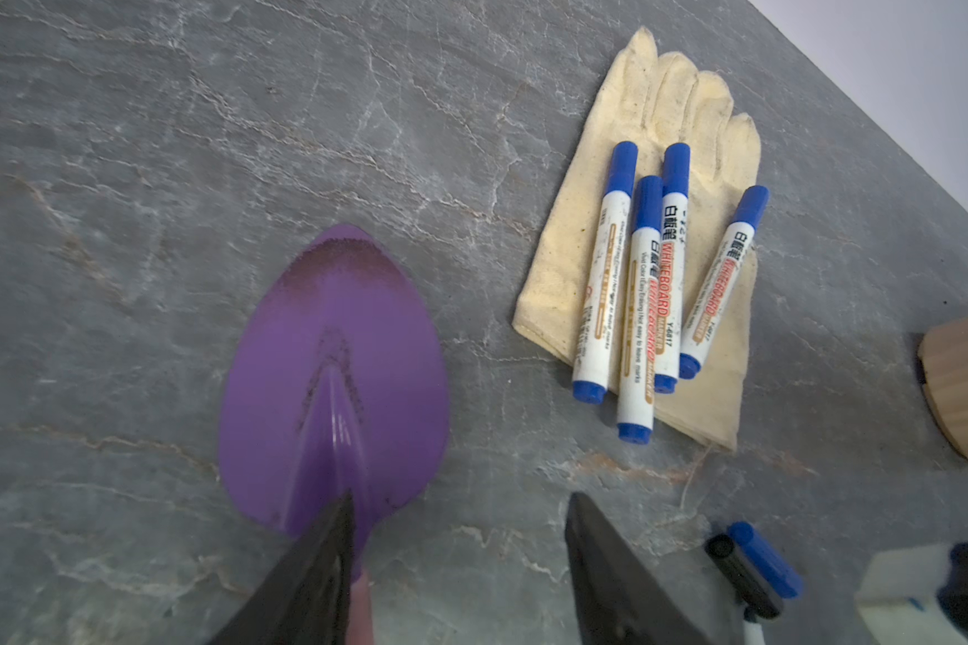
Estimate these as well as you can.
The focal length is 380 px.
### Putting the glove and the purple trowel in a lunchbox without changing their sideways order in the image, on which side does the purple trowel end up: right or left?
Left

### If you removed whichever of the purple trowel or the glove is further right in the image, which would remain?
The purple trowel

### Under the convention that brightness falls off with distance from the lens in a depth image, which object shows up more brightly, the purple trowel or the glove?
The purple trowel

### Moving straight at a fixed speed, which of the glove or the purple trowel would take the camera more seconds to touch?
The glove

